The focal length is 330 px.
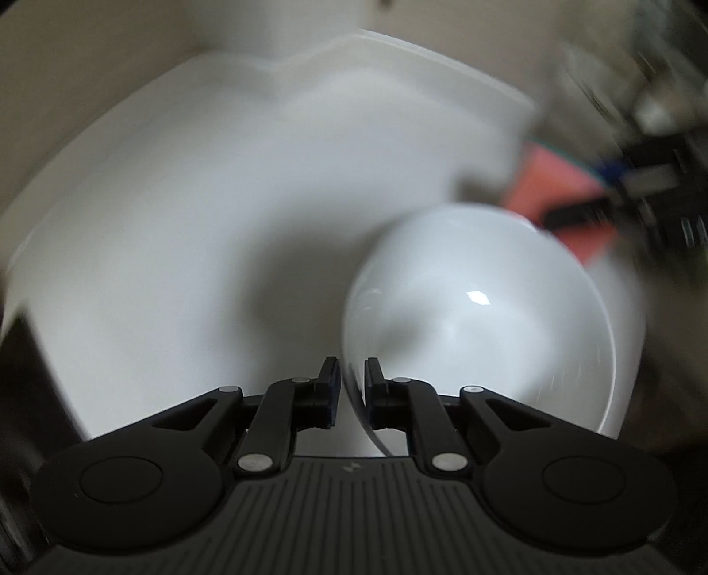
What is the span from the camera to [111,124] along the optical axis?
0.34 metres

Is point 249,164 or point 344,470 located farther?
point 249,164

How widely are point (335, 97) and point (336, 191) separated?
0.19 metres

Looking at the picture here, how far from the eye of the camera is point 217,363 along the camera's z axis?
23.0cm

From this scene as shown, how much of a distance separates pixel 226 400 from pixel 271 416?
16 millimetres

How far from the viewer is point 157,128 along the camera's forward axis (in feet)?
1.12

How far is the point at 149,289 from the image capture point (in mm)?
248

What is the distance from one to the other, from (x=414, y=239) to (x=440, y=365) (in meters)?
0.08

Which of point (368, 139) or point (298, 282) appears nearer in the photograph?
point (298, 282)

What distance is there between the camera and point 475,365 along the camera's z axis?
0.659ft

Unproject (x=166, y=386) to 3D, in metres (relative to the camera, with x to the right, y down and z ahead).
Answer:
(-0.143, 0.070, 0.217)

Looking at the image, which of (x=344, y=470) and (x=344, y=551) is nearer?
(x=344, y=551)

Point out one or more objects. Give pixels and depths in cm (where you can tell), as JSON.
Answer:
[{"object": "sponge", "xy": [562, 199]}, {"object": "white bowl", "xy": [478, 323], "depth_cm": 20.5}]

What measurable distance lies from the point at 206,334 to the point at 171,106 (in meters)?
0.35

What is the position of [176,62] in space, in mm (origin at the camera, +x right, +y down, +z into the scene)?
(-284, -372, 377)

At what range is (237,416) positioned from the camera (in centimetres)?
8.6

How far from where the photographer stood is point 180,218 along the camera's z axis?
28.2cm

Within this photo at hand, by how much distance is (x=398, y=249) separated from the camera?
182 millimetres
